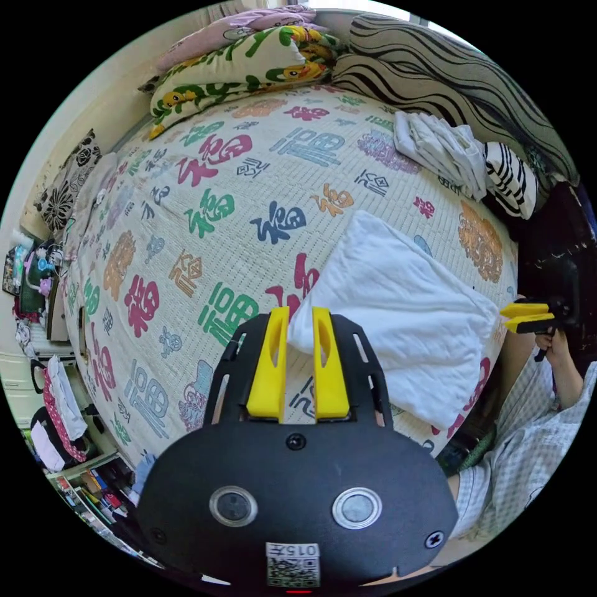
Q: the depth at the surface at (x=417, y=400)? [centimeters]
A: about 27.1 cm
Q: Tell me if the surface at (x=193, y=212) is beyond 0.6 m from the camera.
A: no
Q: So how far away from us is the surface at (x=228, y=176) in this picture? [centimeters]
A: about 35.9 cm
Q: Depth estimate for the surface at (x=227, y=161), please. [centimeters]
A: about 36.9 cm
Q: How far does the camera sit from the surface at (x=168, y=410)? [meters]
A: about 0.307 m
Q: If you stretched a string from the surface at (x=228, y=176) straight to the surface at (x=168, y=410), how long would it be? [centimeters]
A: about 61.3 cm
